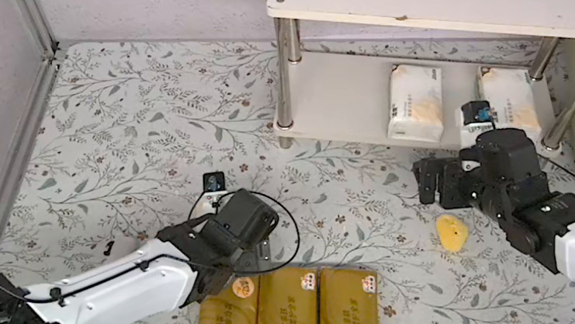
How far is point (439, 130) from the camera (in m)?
0.959
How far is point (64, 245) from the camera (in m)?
0.949
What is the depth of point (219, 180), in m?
0.814
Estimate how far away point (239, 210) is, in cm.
69.7
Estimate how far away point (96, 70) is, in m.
1.198
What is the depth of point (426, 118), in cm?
96.3
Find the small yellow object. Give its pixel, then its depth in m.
(452, 233), 0.934 m
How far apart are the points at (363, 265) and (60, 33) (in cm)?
81.6
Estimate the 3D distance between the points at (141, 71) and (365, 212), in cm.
54.3
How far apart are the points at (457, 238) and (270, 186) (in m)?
0.327
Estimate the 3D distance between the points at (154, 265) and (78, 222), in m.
0.458
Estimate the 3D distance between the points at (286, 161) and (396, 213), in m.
0.218
